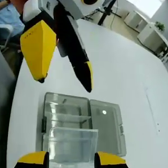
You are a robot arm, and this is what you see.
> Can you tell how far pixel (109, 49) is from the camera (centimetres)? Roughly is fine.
61 centimetres.
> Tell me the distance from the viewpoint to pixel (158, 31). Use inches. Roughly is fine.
121 inches.
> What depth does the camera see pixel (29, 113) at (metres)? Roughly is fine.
0.27 metres.
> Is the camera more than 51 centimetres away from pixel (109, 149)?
Nope.
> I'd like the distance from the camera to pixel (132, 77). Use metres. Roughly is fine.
0.56 metres.
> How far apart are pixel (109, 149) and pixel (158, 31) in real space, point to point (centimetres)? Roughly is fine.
414 centimetres.
